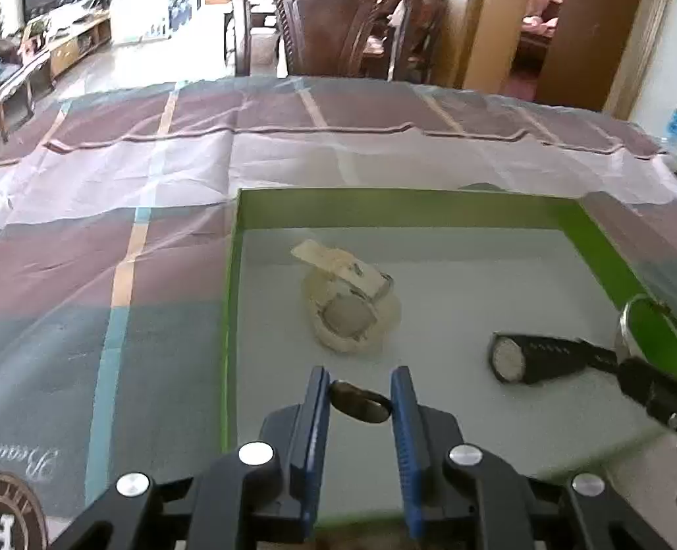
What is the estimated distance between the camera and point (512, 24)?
173.8 centimetres

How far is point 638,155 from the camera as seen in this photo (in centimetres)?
58.6

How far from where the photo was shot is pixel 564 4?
7.594ft

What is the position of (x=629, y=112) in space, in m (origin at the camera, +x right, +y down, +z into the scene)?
(0.889, -0.503, 0.935)

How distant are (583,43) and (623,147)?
8.578 ft

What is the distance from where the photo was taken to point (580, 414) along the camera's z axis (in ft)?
0.758

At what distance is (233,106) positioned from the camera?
516mm

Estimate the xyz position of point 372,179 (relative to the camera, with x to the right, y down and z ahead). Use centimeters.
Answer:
(3.5, -9.9, 41.0)

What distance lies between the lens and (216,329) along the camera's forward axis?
10.30 inches

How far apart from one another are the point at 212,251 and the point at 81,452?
183mm

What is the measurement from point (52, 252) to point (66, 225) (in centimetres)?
3.7

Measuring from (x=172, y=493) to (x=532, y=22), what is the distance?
19.575ft

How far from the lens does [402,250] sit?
12.11 inches

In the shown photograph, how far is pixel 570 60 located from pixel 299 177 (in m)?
3.158

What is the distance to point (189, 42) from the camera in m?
3.464

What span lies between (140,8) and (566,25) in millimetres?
4238

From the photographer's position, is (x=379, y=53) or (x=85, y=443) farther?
(x=379, y=53)

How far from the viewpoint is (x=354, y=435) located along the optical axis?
0.711 ft

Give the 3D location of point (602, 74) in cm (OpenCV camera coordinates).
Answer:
(187.2, -145.1, 218.8)

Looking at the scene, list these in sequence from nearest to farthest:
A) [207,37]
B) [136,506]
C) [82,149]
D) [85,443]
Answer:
1. [136,506]
2. [85,443]
3. [82,149]
4. [207,37]

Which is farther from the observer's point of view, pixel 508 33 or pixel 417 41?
pixel 417 41

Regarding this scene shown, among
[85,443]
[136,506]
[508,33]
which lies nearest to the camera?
[136,506]
